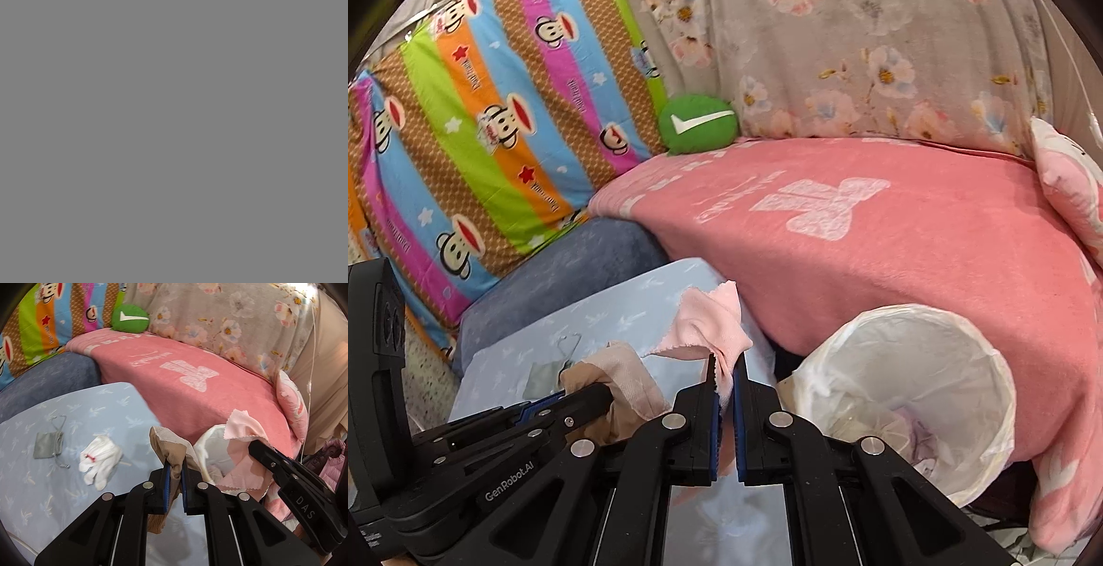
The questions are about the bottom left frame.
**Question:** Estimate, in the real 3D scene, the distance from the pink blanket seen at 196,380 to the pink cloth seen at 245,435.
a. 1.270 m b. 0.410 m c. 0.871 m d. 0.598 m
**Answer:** b. 0.410 m

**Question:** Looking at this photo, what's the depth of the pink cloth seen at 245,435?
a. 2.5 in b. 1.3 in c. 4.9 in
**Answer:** c. 4.9 in

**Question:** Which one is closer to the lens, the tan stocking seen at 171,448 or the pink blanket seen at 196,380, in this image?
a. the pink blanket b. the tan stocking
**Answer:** b. the tan stocking

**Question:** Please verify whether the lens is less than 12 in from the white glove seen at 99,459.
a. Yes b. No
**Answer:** a. Yes

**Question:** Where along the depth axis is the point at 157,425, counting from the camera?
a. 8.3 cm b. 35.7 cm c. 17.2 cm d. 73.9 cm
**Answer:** b. 35.7 cm

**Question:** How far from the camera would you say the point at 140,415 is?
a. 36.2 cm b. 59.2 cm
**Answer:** a. 36.2 cm

